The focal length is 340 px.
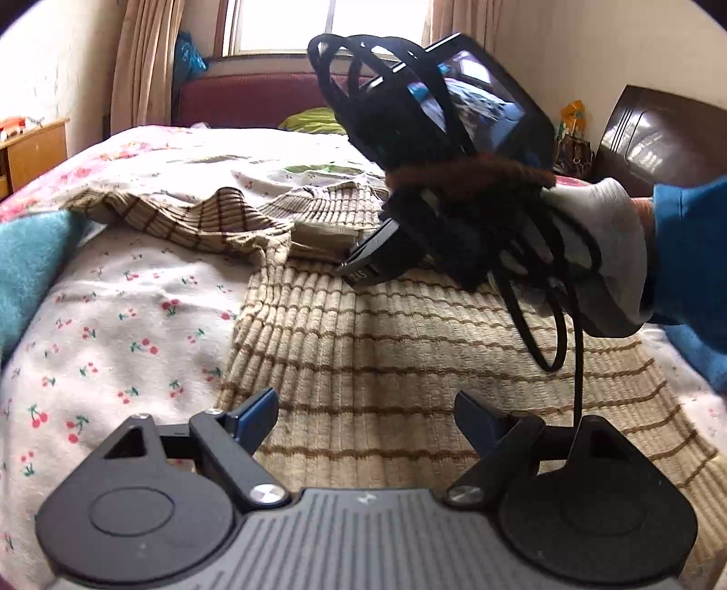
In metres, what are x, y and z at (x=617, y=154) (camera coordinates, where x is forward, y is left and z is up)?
(1.015, -1.061, 0.684)

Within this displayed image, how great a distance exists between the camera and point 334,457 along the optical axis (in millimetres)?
154

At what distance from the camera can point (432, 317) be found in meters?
0.235

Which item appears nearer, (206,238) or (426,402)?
(426,402)

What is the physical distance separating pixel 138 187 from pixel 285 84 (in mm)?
1775

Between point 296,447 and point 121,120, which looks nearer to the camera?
point 296,447

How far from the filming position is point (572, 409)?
7.45 inches

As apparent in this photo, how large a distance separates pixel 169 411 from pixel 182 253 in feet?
0.567

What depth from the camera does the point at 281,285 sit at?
0.251 m

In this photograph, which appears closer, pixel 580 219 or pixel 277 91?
pixel 580 219

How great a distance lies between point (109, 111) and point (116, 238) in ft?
7.239

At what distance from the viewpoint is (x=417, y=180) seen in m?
0.118

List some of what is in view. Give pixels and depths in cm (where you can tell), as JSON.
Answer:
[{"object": "wooden cabinet", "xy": [36, 149]}, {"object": "teal cloth", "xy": [27, 272]}, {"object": "white cherry-print sheet", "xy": [136, 327], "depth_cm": 19.0}]

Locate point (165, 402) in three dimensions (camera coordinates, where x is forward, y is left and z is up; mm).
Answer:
(159, 111, -48)

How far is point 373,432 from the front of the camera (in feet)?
0.549

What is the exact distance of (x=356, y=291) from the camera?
0.254 meters

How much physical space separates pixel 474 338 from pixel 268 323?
5.35 inches

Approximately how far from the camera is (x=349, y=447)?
0.520 ft
